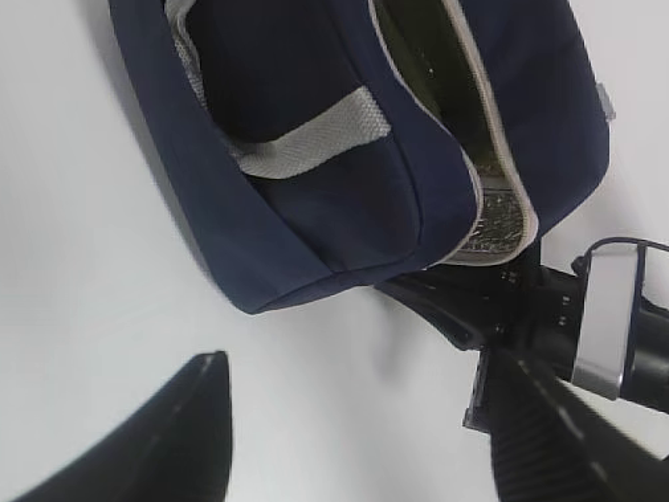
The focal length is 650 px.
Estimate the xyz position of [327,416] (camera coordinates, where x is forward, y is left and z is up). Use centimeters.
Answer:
(44.6, 0.4, -11.2)

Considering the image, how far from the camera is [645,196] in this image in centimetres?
59.8

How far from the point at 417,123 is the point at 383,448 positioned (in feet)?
0.939

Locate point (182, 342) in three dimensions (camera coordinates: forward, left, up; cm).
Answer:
(41.2, 9.5, -5.7)

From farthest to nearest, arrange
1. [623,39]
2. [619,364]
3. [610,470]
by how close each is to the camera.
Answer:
[623,39]
[619,364]
[610,470]

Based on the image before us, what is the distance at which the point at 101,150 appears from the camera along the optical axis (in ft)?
1.341

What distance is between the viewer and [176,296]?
0.415 metres

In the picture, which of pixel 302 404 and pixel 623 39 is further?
pixel 623 39

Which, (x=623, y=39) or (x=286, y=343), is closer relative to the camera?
(x=286, y=343)

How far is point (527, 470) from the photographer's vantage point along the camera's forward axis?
0.100 metres

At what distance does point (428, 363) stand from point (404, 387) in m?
0.027

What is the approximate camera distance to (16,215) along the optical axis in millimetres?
384

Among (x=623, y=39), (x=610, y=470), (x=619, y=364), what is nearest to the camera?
(x=610, y=470)

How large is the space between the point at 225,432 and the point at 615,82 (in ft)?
1.963

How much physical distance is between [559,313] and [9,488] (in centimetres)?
30.8

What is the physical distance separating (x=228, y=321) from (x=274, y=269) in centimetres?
9.8

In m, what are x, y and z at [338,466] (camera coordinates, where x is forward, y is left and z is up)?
(0.444, -0.003, -0.145)

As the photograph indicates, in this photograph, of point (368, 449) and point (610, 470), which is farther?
point (368, 449)

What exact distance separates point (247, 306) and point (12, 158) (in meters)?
0.163

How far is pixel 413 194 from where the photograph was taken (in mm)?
250

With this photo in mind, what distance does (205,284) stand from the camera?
16.70 inches

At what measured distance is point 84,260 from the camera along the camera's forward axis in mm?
395

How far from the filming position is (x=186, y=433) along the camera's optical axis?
92 millimetres
